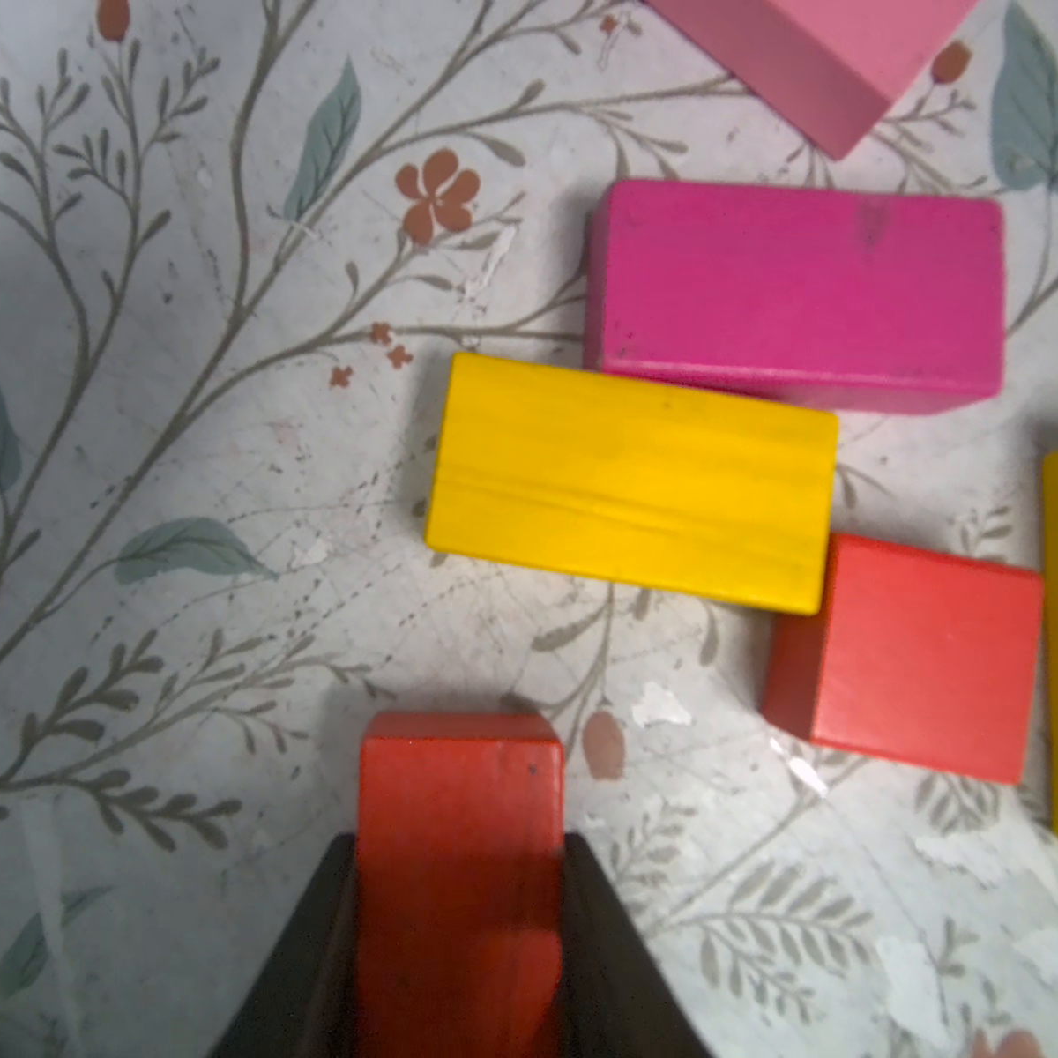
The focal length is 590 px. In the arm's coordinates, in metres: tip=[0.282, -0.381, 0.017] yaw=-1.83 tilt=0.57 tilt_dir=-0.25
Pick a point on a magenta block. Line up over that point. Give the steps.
Magenta block: at (797, 293)
Where the gripper would land: (451, 863)
Error right in the picture ≈ 0.053 m
Error up in the picture ≈ 0.082 m
Picture right, in the arm's axes = (cos(yaw), sin(yaw)) = (cos(-1.83), sin(-1.83)) = (-0.256, -0.967)
Picture up, in the arm's axes = (-sin(yaw), cos(yaw)) = (0.967, -0.256)
Move = error right × picture right + error up × picture up = 0.053 × (-0.256, -0.967) + 0.082 × (0.967, -0.256) = (0.066, -0.072) m
Target = tip + move = (0.282, -0.381) + (0.066, -0.072) = (0.348, -0.453) m
Length of the move = √(0.066² + (-0.072)²) = 0.098 m
Lined up before the move (within 0.02 m)? 0.098 ≥ 0.02, so no
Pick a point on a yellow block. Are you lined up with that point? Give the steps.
Yellow block: at (631, 480)
Where the gripper would land: (451, 863)
Error right in the picture ≈ 0.028 m
Error up in the picture ≈ 0.056 m
Picture right, in the arm's axes = (cos(yaw), sin(yaw)) = (cos(-1.83), sin(-1.83)) = (-0.256, -0.967)
Picture up, in the arm's axes = (-sin(yaw), cos(yaw)) = (0.967, -0.256)
Move = error right × picture right + error up × picture up = 0.028 × (-0.256, -0.967) + 0.056 × (0.967, -0.256) = (0.047, -0.041) m
Target = tip + move = (0.282, -0.381) + (0.047, -0.041) = (0.329, -0.422) m
Length of the move = √(0.047² + (-0.041)²) = 0.062 m
Lined up (within 0.02 m)? 0.062 ≥ 0.02, so no
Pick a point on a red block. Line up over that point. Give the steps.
Red block: at (457, 780)
Where the gripper would land: (451, 863)
Error right in the picture ≈ 0.001 m
Error up in the picture ≈ 0.016 m
Picture right, in the arm's axes = (cos(yaw), sin(yaw)) = (cos(-1.83), sin(-1.83)) = (-0.256, -0.967)
Picture up, in the arm's axes = (-sin(yaw), cos(yaw)) = (0.967, -0.256)
Move = error right × picture right + error up × picture up = 0.001 × (-0.256, -0.967) + 0.016 × (0.967, -0.256) = (0.015, -0.005) m
Target = tip + move = (0.282, -0.381) + (0.015, -0.005) = (0.297, -0.386) m
Length of the move = √(0.015² + (-0.005)²) = 0.016 m
Lined up before the move (within 0.02 m)? 0.016 < 0.02, so yes
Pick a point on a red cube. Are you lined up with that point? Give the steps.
Red cube: at (907, 659)
Where the gripper would land: (451, 863)
Error right in the picture ≈ 0.066 m
Error up in the picture ≈ 0.031 m
Picture right, in the arm's axes = (cos(yaw), sin(yaw)) = (cos(-1.83), sin(-1.83)) = (-0.256, -0.967)
Picture up, in the arm's axes = (-sin(yaw), cos(yaw)) = (0.967, -0.256)
Move = error right × picture right + error up × picture up = 0.066 × (-0.256, -0.967) + 0.031 × (0.967, -0.256) = (0.013, -0.072) m
Target = tip + move = (0.282, -0.381) + (0.013, -0.072) = (0.295, -0.453) m
Length of the move = √(0.013² + (-0.072)²) = 0.073 m
Lined up (within 0.02 m)? 0.073 ≥ 0.02, so no
